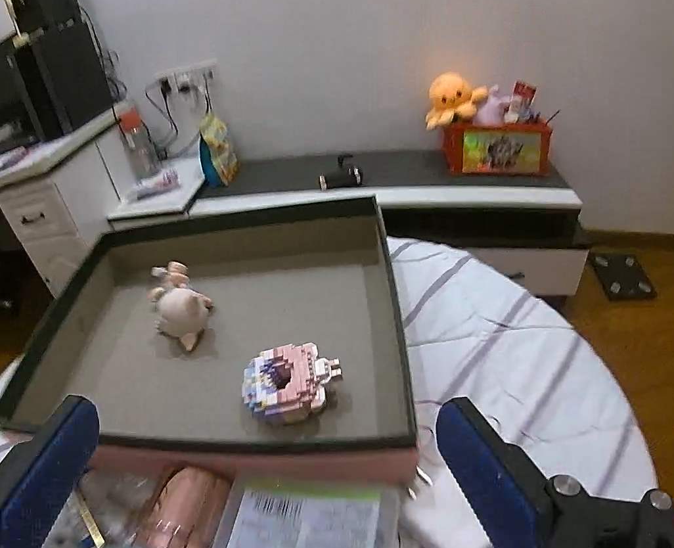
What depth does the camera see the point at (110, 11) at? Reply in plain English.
The depth of the point at (110, 11) is 106.2 cm.
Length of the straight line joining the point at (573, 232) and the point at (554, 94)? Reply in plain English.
The distance from the point at (573, 232) to the point at (554, 94) is 49.4 cm.
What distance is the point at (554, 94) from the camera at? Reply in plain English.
The point at (554, 94) is at a depth of 116.2 cm.
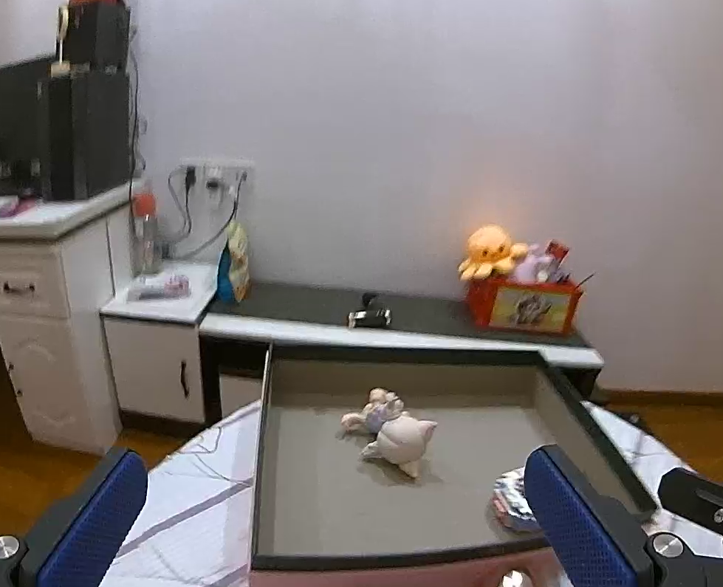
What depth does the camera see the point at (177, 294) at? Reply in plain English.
The depth of the point at (177, 294) is 123.7 cm.
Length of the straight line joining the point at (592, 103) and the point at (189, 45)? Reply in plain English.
The distance from the point at (592, 103) to the point at (189, 45) is 132.2 cm.
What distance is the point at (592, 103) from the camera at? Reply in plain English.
The point at (592, 103) is at a depth of 129.5 cm.
